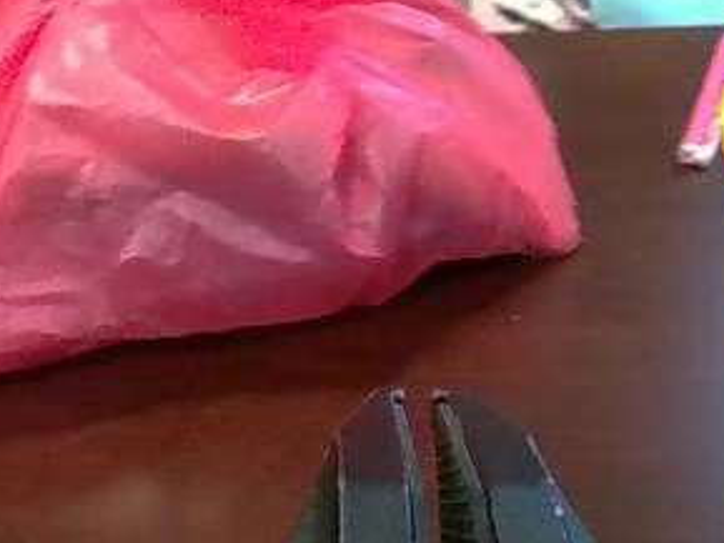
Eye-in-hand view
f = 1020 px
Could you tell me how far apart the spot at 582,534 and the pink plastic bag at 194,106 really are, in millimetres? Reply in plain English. The direct distance between the spot at 582,534 and the pink plastic bag at 194,106 works out to 194 millimetres.
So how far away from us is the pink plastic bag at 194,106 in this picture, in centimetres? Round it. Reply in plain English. The camera is separated from the pink plastic bag at 194,106 by 26 centimetres.
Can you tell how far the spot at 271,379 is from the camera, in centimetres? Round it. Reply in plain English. From the viewpoint of this photo, the spot at 271,379 is 29 centimetres away.
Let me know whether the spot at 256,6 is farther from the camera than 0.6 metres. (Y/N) N.
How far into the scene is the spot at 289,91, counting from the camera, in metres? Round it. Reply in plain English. Seen from the camera, the spot at 289,91 lies at a depth of 0.27 metres.
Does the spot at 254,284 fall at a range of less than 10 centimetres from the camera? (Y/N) N.
